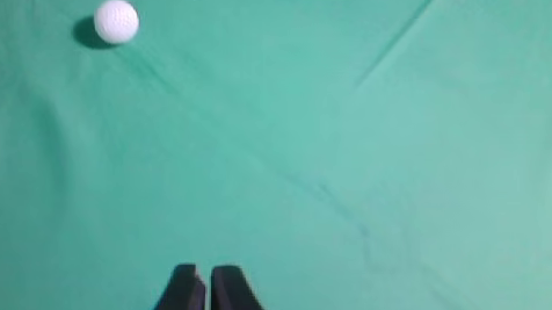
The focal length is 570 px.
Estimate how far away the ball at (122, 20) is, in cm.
49.2
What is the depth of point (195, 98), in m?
0.49
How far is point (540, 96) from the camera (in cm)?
47.2
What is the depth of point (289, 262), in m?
0.42
